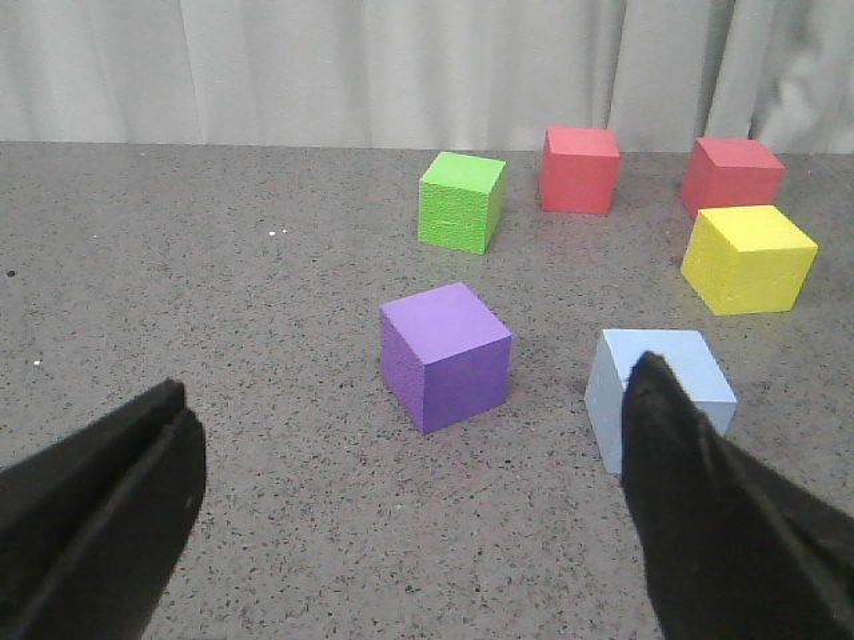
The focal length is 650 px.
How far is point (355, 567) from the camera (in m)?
0.332
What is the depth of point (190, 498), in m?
0.096
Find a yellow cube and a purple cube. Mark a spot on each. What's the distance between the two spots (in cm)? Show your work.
Yellow cube: at (749, 256), depth ≈ 46.9 cm
Purple cube: at (446, 346), depth ≈ 37.7 cm
Difference in the image plane ≈ 22.5 cm
Depth difference = 46.9 − 37.7 = 9.2 cm
Distance = √(difference in the image plane² + depth difference²) = √(22.5² + 9.2²) = 24.3 cm
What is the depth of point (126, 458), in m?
0.081
